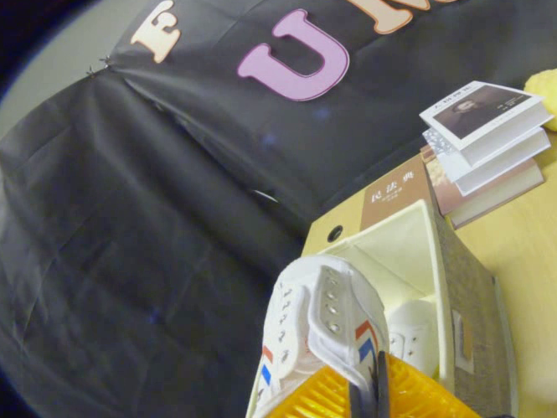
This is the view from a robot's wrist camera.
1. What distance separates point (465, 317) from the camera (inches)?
5.2in.
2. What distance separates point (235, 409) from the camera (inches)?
23.1in.
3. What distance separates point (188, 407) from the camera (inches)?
21.1in.
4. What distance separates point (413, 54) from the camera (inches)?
24.4in.
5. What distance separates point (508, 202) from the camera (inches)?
12.0in.
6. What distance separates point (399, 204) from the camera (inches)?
19.1in.
